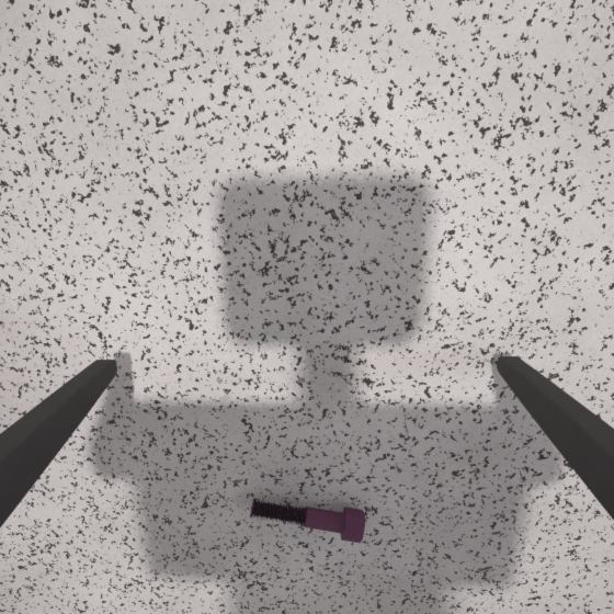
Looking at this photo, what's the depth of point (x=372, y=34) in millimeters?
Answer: 96 millimetres.
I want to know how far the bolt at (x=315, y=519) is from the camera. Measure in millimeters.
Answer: 130 millimetres.
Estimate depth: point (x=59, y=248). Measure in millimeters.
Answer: 115 millimetres.
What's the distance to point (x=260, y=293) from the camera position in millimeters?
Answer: 116 millimetres.
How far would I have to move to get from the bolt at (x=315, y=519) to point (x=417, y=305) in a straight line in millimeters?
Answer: 71 millimetres.
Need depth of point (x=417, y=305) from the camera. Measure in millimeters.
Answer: 114 millimetres.
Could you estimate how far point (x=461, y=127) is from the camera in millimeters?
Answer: 101 millimetres.
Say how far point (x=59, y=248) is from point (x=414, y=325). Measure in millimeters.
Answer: 97 millimetres.
